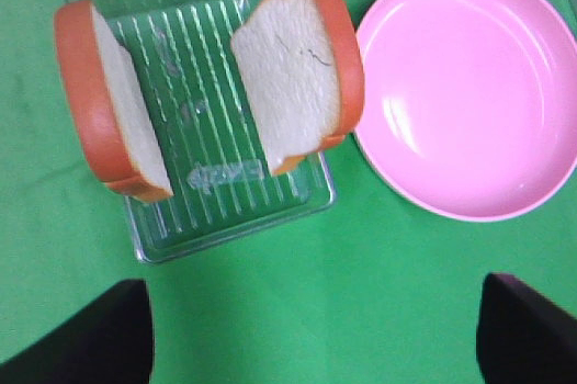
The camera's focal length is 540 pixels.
To line up with the gripper, the plate at <473, 127> must be moved to the left in this image.
The horizontal direction the bread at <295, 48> must move in the image to reach the plate at <473, 127> is right.
The bread is the target; the vertical direction the plate at <473, 127> needs to travel in the image is up.
